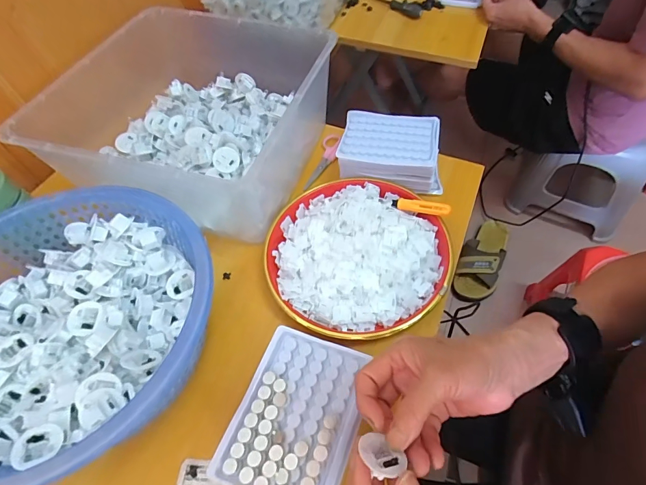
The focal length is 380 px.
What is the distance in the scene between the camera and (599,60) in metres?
0.61

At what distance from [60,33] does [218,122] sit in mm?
290

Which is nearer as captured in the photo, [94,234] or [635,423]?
[635,423]

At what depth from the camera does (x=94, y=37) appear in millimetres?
647

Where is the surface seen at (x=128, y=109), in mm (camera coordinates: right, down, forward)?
(-301, -212, 631)

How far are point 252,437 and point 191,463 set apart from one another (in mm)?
95

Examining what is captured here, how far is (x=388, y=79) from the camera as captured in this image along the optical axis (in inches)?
48.82

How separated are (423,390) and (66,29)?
2.339 ft

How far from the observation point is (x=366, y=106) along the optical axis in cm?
110.4

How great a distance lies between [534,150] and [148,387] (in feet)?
3.10

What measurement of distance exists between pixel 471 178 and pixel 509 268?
0.70 metres

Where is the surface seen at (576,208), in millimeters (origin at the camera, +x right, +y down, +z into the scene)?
(676, -92, 935)

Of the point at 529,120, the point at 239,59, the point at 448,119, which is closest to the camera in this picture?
the point at 239,59

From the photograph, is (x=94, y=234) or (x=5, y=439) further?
(x=94, y=234)

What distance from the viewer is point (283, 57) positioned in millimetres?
575

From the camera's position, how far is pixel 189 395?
16.83 inches

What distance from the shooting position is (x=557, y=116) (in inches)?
30.82

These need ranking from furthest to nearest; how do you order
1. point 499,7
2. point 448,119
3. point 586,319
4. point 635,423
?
point 448,119 → point 499,7 → point 586,319 → point 635,423

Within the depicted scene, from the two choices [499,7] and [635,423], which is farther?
[499,7]

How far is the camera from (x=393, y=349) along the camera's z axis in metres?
0.29

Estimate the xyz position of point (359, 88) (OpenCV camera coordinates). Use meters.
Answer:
(0.109, -0.434, 1.049)

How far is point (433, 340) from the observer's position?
0.28m

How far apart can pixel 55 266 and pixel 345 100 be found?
85.0 cm
